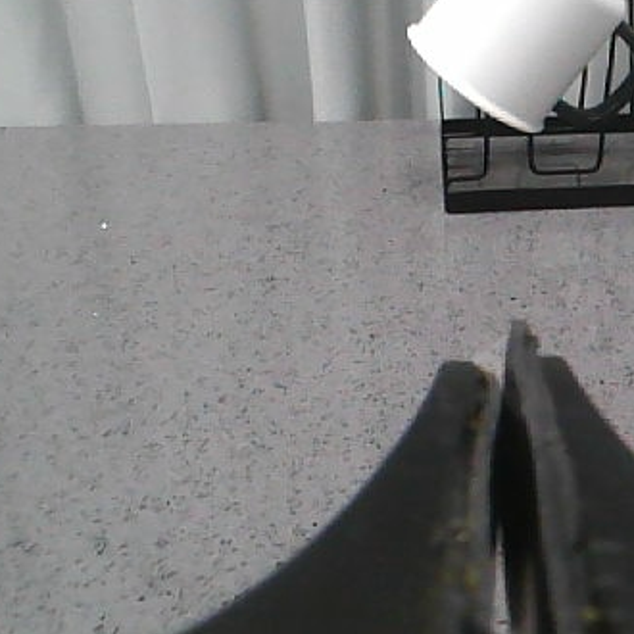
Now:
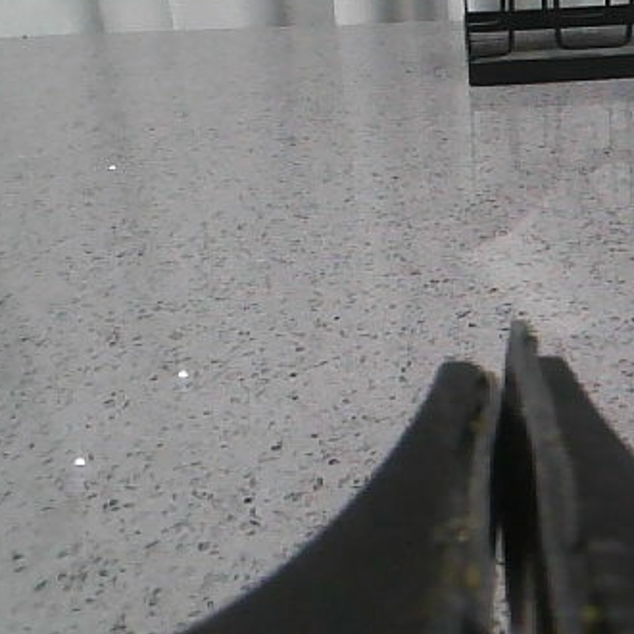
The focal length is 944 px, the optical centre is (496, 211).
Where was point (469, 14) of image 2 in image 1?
[445, 121]
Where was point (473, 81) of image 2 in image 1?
[448, 207]
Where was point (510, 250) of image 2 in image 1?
hidden
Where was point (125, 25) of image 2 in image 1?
[105, 116]
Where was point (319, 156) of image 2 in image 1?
[298, 303]
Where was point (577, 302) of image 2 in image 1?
hidden
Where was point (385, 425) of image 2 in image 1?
out of view
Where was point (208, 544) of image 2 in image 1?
out of view
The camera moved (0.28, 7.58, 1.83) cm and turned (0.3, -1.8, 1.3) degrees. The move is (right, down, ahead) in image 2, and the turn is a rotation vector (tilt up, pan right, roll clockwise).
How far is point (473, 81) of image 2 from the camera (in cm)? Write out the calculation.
Same point in image 1: (448, 207)
Lens distortion: small
Without the rotation = (448, 207) rotated by (-0.3, 1.8, -1.3) degrees = (478, 213)
Parallax in y = 213 - 81 = 132 px
Pixels from centre = 213 - 211 = 2 px
Depth = (focal length * move down - pixels from centre * move ahead) / parallax = (944 * 7.58 - 2 * 1.83) / 132 = (7155.52 - 3.66) / 132 = 7151.86 / 132 = 54.2 cm
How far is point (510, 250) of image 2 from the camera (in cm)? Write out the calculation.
Same point in image 1: hidden, so can't triangulate
Estimated depth: about 34.8 cm
